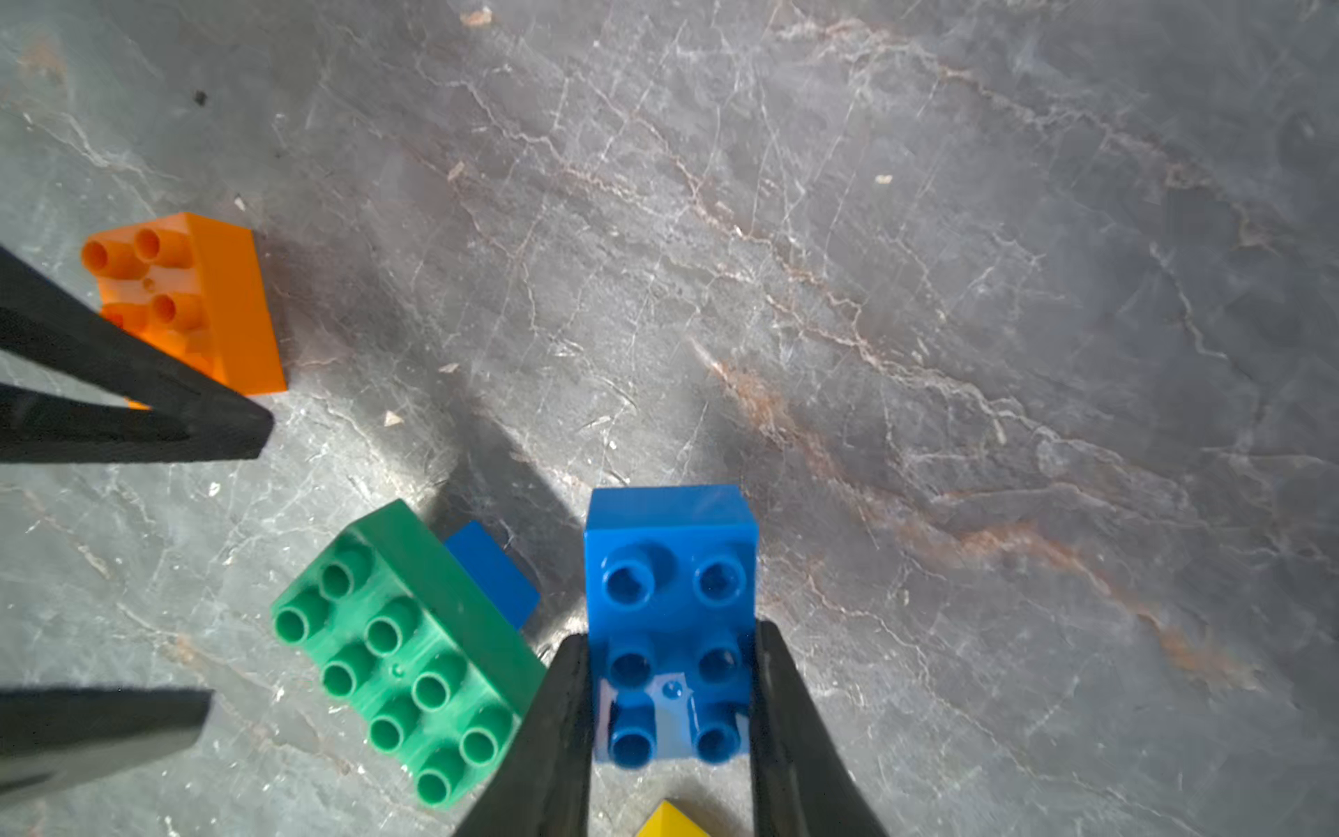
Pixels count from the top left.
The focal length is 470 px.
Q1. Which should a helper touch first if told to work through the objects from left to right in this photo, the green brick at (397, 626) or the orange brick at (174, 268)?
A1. the orange brick

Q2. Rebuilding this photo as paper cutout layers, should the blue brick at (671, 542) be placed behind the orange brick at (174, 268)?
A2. no

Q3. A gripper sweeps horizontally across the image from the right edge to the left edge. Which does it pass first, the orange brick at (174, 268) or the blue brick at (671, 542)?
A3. the blue brick

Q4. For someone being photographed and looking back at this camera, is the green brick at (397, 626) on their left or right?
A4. right

